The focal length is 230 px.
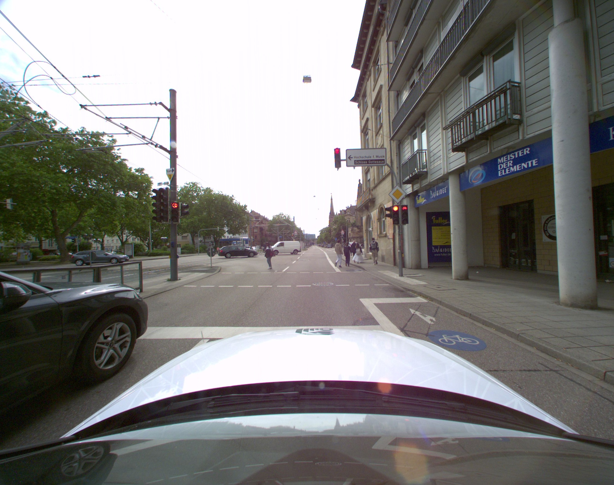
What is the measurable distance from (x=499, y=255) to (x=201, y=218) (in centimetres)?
6908

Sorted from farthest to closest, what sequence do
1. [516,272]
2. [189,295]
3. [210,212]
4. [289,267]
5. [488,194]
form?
[210,212]
[289,267]
[488,194]
[516,272]
[189,295]

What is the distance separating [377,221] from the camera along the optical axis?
1707 cm

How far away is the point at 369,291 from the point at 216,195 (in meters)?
67.7

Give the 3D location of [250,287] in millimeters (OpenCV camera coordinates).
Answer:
(-2073, 1562, 7859)

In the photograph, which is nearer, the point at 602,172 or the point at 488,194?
the point at 602,172

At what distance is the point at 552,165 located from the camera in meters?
4.88

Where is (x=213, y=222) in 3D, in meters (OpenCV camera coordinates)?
(-28.94, -5.26, 67.71)

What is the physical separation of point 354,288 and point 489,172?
5.39m

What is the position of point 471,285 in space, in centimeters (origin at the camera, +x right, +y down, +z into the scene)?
(500, 135, 715)

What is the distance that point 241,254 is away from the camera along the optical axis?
2749 centimetres

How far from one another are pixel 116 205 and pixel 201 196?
1707 inches

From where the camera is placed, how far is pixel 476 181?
750 cm

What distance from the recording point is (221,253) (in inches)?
1048

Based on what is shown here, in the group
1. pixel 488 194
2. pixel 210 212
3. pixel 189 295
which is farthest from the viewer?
pixel 210 212

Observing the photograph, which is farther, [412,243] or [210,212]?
[210,212]

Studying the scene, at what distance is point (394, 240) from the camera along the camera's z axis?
44.2ft

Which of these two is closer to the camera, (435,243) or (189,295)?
(189,295)

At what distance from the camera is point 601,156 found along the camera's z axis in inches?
279

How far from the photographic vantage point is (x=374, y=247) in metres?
14.4

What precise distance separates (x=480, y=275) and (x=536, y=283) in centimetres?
215

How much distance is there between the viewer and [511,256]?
11.0 m

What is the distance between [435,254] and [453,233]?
4137 millimetres
